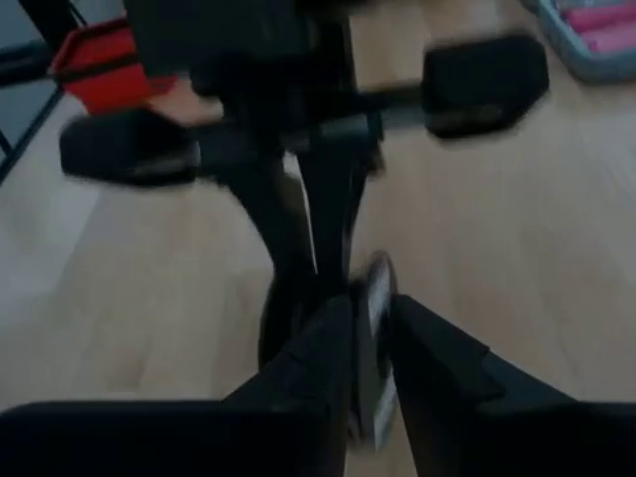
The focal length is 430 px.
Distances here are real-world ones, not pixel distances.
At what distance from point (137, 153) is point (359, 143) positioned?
90mm

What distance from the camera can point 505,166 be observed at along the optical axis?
11.07 inches

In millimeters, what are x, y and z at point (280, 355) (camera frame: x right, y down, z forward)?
(-6, 20, 73)

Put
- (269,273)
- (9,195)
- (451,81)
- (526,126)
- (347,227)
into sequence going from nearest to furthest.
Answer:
1. (451,81)
2. (347,227)
3. (269,273)
4. (526,126)
5. (9,195)

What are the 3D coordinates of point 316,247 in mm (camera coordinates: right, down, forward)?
(-1, 3, 172)

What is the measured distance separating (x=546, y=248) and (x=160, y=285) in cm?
23.1

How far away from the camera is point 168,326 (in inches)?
10.04

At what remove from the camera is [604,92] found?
1.010ft

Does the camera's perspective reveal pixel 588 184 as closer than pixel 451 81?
No

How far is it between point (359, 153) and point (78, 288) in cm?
22.9

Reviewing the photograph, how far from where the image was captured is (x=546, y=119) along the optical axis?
0.989 feet

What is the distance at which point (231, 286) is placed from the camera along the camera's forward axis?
264mm

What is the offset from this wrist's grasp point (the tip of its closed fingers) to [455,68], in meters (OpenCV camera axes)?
(0.035, -0.079, 0.042)

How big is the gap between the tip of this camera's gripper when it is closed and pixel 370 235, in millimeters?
161

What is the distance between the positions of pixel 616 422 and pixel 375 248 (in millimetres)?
226

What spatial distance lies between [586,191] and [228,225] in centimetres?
22.8

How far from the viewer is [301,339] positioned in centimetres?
7.9

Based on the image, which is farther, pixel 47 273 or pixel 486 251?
pixel 47 273

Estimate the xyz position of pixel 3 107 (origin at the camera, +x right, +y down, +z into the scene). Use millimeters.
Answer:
(-368, -153, 513)

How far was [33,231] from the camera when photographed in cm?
34.5

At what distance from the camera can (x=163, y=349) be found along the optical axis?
0.807ft

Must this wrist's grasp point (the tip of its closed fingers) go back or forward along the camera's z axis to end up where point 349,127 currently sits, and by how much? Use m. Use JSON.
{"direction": "forward", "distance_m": 0.059}

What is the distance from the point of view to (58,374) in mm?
250

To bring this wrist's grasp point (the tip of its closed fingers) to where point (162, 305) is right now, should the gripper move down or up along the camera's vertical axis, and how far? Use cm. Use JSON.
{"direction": "down", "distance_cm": 2.2}

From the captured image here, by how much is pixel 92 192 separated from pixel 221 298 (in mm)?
182

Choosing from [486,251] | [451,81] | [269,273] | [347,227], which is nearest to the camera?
[451,81]

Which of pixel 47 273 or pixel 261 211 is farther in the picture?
pixel 47 273
